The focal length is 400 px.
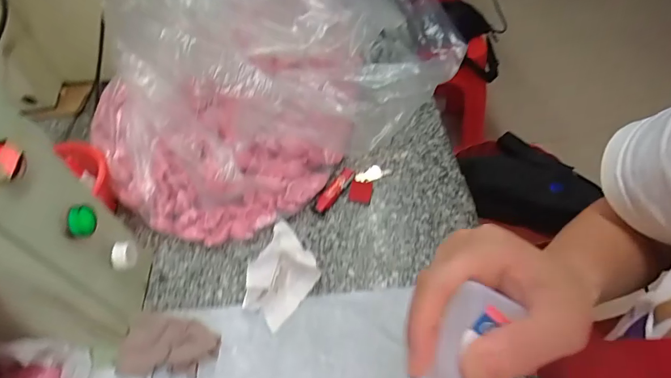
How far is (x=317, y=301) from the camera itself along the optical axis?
41.6 centimetres

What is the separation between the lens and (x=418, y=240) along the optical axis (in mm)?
458

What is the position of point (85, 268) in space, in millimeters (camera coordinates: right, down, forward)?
(-223, 71, 354)

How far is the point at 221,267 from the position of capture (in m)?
0.47

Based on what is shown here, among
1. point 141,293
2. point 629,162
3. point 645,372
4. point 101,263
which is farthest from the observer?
point 141,293

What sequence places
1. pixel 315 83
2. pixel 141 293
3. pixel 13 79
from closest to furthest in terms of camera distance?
pixel 141 293 < pixel 315 83 < pixel 13 79

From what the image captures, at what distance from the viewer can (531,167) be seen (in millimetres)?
719

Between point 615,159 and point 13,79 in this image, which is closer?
point 615,159

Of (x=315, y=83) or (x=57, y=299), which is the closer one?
(x=57, y=299)

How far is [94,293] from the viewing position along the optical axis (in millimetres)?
361

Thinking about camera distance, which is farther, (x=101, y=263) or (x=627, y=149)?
(x=101, y=263)

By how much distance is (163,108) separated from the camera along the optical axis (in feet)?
1.38

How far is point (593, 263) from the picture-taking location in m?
0.25

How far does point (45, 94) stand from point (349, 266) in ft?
2.03

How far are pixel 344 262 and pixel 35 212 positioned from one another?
0.29m

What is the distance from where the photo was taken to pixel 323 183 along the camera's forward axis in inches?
19.94

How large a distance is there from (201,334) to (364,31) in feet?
1.56

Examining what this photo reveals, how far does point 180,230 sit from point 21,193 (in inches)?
7.44

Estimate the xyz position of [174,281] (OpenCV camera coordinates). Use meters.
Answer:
(-0.185, 0.107, 0.456)

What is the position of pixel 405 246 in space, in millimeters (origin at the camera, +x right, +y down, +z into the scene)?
(80, 65, 455)

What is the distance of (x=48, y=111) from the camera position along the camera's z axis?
68.0cm

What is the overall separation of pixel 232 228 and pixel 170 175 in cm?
9.5

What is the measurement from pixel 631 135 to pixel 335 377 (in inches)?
12.78
